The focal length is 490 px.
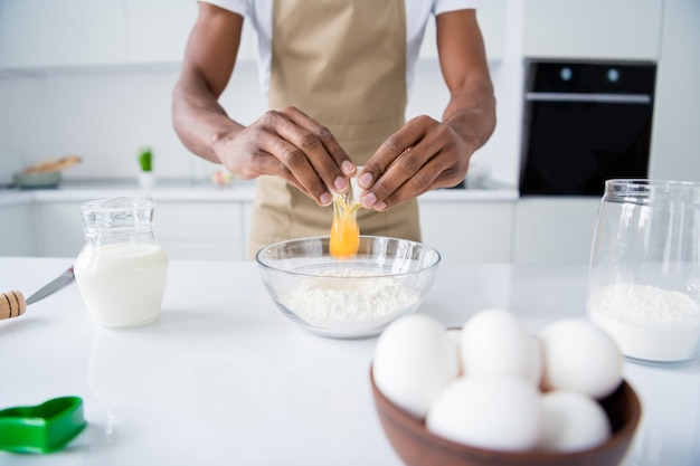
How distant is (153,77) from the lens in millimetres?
2467

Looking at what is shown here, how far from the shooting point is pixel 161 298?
63 cm

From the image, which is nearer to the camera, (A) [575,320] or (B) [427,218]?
(A) [575,320]

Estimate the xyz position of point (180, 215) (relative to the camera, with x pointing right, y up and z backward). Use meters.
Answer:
(-0.71, 0.07, -2.05)

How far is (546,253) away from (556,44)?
83 centimetres

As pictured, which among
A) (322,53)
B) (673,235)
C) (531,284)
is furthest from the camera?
(322,53)

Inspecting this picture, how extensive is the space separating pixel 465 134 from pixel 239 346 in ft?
1.79

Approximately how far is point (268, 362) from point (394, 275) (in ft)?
0.55

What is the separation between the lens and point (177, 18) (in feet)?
6.86

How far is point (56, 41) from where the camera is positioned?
2.16 metres

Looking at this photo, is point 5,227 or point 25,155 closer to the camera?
point 5,227

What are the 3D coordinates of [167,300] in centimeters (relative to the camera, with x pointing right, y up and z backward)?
(-27, -10, -71)

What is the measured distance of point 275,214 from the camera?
3.89 feet

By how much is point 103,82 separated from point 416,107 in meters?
1.58

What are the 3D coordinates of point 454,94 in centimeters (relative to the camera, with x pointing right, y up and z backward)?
(25, 33, -115)

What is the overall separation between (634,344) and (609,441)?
0.28 meters

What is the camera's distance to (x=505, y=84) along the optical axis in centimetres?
213

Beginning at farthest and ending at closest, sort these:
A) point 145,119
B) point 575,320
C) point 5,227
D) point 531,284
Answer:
point 145,119 > point 5,227 > point 531,284 > point 575,320

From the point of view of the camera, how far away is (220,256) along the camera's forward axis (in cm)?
209

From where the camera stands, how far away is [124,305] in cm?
59

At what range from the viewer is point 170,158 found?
252 cm

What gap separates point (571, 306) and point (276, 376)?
43 cm

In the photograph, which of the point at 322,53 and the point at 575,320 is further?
the point at 322,53
